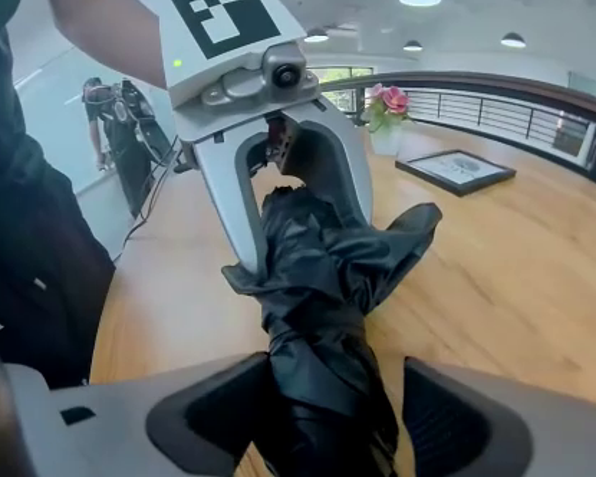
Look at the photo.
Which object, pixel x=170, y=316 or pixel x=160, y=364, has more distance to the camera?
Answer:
pixel x=170, y=316
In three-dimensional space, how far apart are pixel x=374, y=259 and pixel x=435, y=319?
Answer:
8.2 cm
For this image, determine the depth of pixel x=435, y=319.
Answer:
13.7 cm
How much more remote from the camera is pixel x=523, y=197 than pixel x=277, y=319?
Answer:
12.5 cm
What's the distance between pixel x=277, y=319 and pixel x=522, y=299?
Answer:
20.5 cm
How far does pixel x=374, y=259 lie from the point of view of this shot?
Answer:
11.6 cm
